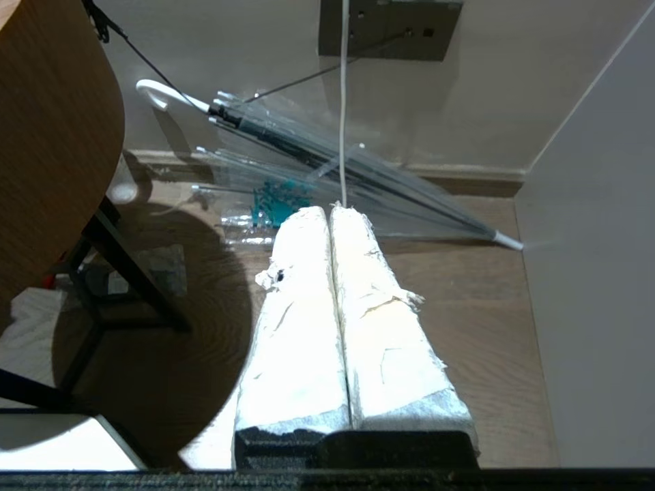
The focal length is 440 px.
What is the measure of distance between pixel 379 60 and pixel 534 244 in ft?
1.460

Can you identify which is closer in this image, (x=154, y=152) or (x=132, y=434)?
(x=132, y=434)

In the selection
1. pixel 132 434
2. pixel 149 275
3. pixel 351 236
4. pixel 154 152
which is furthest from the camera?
pixel 154 152

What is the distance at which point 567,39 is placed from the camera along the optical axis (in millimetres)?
605

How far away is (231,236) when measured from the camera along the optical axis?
2.547 feet

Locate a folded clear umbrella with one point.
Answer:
[329, 164]

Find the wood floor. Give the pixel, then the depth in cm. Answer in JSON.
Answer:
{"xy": [486, 328], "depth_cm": 80.7}

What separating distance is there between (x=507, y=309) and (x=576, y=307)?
14.1 cm

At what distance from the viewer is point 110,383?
0.714 m

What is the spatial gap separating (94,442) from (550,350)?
69.4 centimetres

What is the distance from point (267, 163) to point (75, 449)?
487 mm

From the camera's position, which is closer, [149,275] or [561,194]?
[149,275]

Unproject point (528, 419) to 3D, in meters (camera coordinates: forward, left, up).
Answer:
(0.753, -0.330, -0.288)

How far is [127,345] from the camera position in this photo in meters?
0.742

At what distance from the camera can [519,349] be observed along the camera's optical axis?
31.42 inches

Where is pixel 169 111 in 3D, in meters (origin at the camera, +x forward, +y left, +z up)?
(0.734, 0.274, 0.232)

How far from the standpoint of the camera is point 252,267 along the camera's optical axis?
0.831 m

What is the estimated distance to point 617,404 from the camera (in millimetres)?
595

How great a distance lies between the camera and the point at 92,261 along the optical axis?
0.784m
